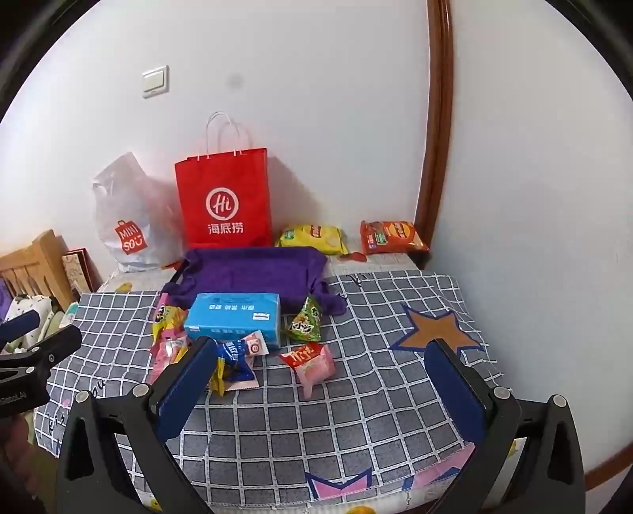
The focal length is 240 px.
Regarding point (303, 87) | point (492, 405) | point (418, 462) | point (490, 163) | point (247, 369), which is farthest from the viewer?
point (303, 87)

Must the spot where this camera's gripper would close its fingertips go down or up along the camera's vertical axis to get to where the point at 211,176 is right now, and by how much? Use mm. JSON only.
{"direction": "up", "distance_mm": 252}

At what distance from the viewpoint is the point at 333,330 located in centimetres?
42.3

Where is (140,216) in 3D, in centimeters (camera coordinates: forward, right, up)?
(47.0, -44.4, 12.9)

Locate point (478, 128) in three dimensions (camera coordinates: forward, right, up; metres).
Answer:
(0.426, 0.381, 0.341)

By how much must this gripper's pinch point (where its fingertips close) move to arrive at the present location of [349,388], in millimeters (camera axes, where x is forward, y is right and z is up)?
(191, 40, -135)

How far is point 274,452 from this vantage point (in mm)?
238

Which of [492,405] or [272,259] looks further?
[272,259]

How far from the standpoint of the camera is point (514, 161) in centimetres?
34.4

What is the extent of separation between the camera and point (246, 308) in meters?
0.377

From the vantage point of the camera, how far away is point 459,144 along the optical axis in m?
0.516

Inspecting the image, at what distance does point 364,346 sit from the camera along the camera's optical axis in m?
0.389

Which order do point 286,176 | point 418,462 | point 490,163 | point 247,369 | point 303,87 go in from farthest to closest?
point 286,176 > point 303,87 > point 490,163 > point 247,369 > point 418,462

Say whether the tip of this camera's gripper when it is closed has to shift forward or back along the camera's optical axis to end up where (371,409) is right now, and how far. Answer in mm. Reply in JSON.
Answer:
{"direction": "forward", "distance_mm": 159}

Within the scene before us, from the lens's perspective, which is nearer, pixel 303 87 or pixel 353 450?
pixel 353 450

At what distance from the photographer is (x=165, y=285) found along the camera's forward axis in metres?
0.446

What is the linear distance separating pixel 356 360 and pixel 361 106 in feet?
2.005

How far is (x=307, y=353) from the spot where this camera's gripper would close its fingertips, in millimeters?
244

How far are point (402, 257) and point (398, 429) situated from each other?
1.614ft

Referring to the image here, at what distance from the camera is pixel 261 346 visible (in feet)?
1.149

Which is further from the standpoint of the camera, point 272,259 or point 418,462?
point 272,259

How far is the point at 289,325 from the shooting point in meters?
0.402

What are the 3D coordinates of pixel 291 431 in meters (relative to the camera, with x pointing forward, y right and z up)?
(0.265, -0.038, -0.210)

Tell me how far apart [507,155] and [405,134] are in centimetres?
31.9

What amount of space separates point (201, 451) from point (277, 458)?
0.332ft

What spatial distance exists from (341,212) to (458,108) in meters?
0.473

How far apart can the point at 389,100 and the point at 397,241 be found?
0.410 meters
